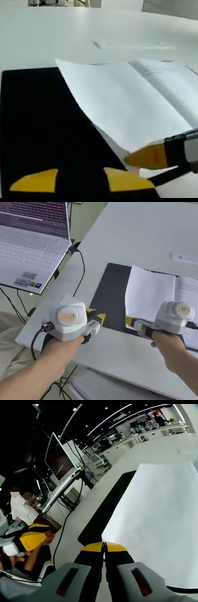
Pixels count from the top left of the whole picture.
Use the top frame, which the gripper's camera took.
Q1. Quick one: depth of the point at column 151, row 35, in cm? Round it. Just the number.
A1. 78

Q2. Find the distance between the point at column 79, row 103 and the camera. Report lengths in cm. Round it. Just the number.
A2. 35

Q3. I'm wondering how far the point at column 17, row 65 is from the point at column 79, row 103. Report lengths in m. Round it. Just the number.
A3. 0.19

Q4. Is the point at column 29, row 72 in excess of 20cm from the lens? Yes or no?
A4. yes

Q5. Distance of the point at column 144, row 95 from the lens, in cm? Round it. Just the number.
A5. 39

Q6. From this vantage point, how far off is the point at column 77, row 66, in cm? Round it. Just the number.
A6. 46

